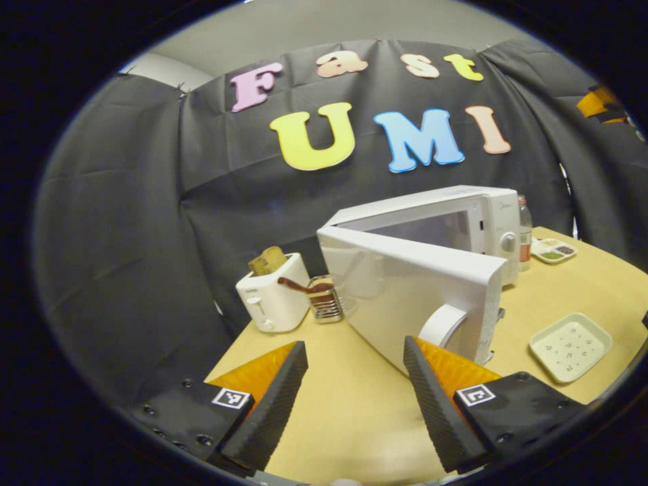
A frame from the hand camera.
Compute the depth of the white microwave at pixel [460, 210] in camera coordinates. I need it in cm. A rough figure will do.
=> 37 cm
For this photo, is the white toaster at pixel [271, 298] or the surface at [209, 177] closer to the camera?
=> the white toaster at pixel [271, 298]
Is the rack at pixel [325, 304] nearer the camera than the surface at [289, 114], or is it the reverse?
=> the rack at pixel [325, 304]
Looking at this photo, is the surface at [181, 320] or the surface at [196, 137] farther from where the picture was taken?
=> the surface at [196, 137]
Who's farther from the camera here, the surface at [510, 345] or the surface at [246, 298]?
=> the surface at [246, 298]
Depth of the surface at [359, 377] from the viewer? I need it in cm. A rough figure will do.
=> 31 cm
